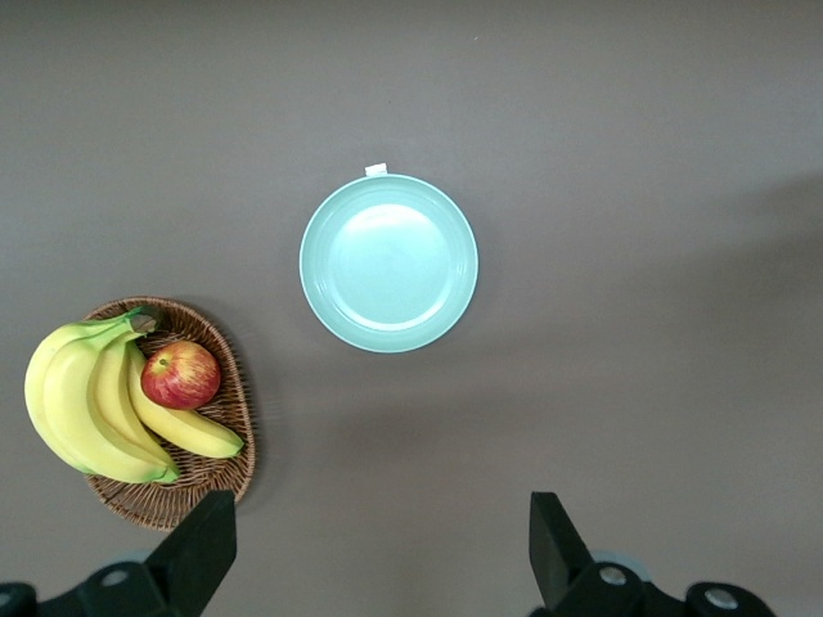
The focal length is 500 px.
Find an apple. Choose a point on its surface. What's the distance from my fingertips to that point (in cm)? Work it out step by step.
Where the fingertips would meet: at (384, 502), depth ≈ 16.4 cm
Apple: at (181, 373), depth ≈ 52.1 cm
Forward = object depth − fingertip depth = 52.1 − 16.4 = 35.7 cm
Right of the fingertips ≈ -23.5 cm
Down from the fingertips ≈ 0.0 cm
Straight-line distance = √(forward² + right² + down²) = √(35.7² + (-23.5)² + 0.0²) = 42.7 cm
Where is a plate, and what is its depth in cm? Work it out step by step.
Position in the image: (387, 250)
Opposite edges: (325, 200), (451, 325)
Size in the image = √((451 − 325)² + (325 − 200)²) = 177 px
Physical size ≈ 19.6 cm
Depth = focal length × physical size / size in the image = 500 × 19.6 / 177 = 55.4 cm
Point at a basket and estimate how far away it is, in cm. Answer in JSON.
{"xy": [156, 507], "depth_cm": 59.1}
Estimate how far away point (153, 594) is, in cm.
9.8
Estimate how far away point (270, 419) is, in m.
0.597
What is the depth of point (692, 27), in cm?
54.4
